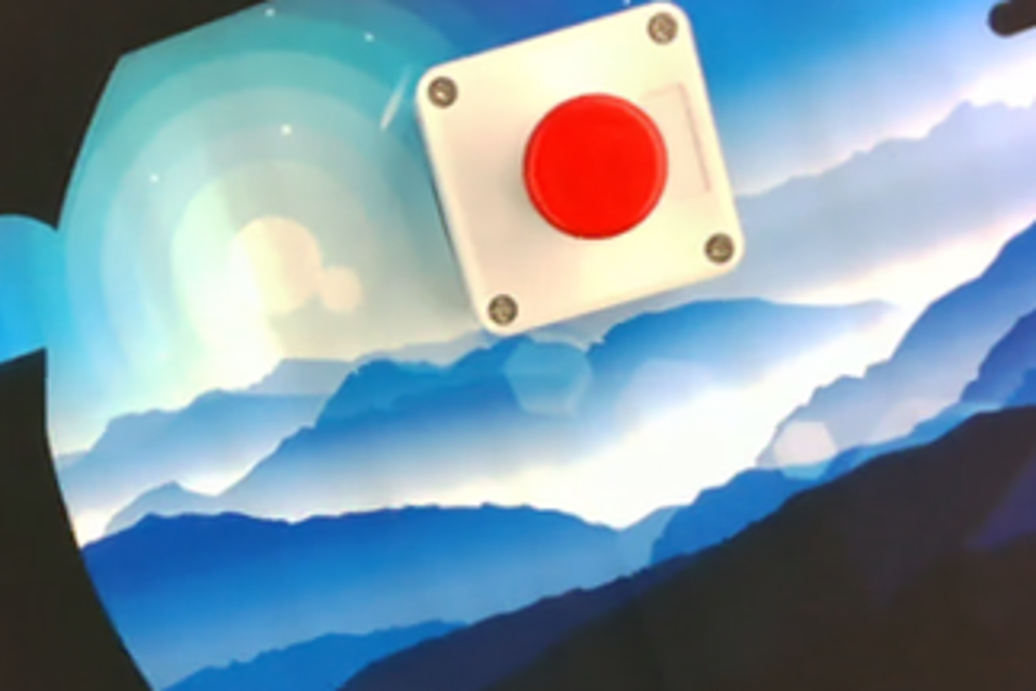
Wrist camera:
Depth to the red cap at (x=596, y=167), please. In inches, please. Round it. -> I'd say 13 inches.
